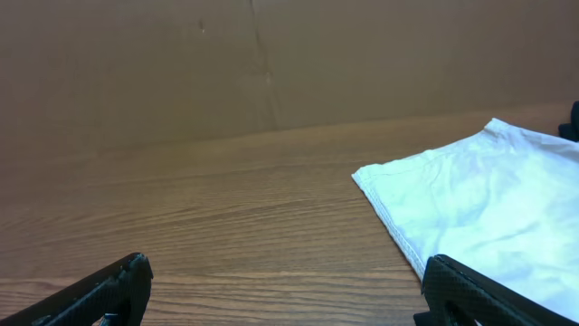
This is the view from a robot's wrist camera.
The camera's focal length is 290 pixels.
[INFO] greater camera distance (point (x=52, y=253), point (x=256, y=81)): point (x=256, y=81)
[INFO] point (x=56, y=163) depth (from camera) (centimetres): 68
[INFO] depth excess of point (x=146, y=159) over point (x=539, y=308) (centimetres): 55
